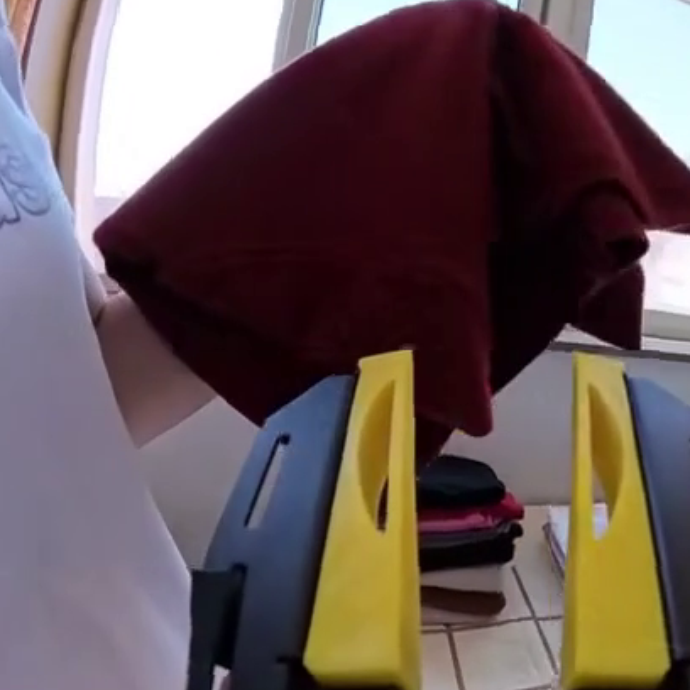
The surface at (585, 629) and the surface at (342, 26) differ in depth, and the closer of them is the surface at (585, 629).
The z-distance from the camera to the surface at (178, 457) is 1.27 m.
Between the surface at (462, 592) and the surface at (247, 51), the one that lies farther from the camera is the surface at (247, 51).
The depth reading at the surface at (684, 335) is 1.30 m.
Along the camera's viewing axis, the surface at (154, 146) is 1.34 m out.
